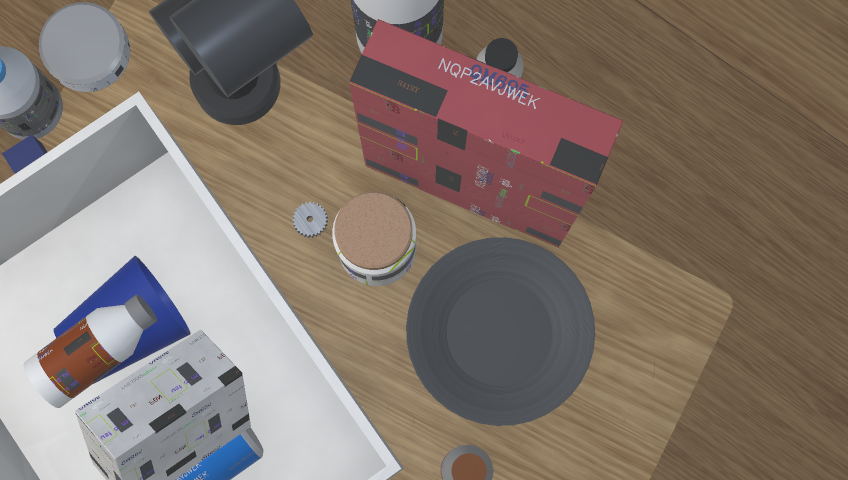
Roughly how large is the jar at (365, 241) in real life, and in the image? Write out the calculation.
Actual size ≈ 7.5 cm
Edge pixels: (336, 251), (414, 225)
Size in pixels = √((414 − 336)² + (251 − 225)²) = 82 px
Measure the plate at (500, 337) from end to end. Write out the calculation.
Actual size ≈ 18.1 cm
Edge pixels: (500, 237), (500, 425)
Size in pixels = 425 − 237 = 188 px
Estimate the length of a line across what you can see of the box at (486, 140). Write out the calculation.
Actual size ≈ 20.7 cm
Edge pixels: (349, 83), (595, 186)
Size in pixels = √((595 − 349)² + (186 − 83)²) = 267 px
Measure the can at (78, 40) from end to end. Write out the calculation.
Actual size ≈ 8.8 cm
Edge pixels: (53, 15), (116, 78)
Size in pixels = √((116 − 53)² + (78 − 15)²) = 89 px
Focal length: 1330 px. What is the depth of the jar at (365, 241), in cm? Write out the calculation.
Distance from the camera = focal length × actual size / size in pixels = 1330 × 7.5 / 82 = 121.6 cm
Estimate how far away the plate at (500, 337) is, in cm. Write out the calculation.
Distance from the camera = focal length × actual size / size in pixels = 1330 × 18.1 / 188 = 128.0 cm
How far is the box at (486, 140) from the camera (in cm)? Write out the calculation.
Distance from the camera = focal length × actual size / size in pixels = 1330 × 20.7 / 267 = 103.1 cm
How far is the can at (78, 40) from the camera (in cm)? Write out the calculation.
Distance from the camera = focal length × actual size / size in pixels = 1330 × 8.8 / 89 = 131.5 cm
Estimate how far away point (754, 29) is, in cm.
201.9
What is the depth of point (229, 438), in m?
1.19
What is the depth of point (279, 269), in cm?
131.5
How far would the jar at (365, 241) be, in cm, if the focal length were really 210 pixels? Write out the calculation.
Distance from the camera = focal length × actual size / size in pixels = 210 × 7.5 / 82 = 19.2 cm
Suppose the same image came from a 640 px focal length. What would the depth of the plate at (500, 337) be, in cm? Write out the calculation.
Distance from the camera = focal length × actual size / size in pixels = 640 × 18.1 / 188 = 61.6 cm
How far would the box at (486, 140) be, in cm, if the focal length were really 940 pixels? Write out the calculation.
Distance from the camera = focal length × actual size / size in pixels = 940 × 20.7 / 267 = 72.9 cm
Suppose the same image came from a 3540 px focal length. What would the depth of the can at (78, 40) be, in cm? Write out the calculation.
Distance from the camera = focal length × actual size / size in pixels = 3540 × 8.8 / 89 = 350.0 cm
